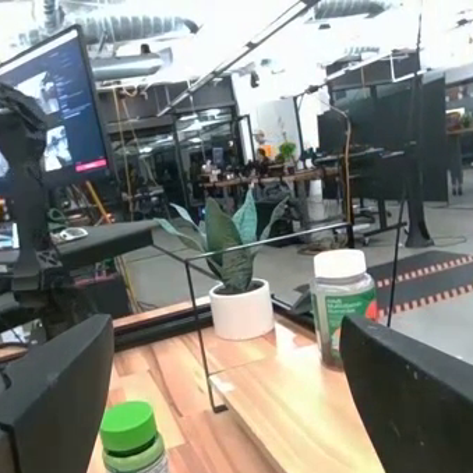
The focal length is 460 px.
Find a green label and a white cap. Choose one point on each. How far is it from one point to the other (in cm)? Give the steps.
Green label: at (327, 314), depth ≈ 46.0 cm
White cap: at (339, 264), depth ≈ 44.7 cm
Offset in the image plane ≈ 5.2 cm
Depth offset = 46.0 - 44.7 = 1.3 cm
Distance = √(offset in the image plane² + depth offset²) = √(5.2² + 1.3²) = 5.4 cm
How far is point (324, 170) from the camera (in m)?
4.057
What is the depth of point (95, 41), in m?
4.221
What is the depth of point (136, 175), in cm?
482.1
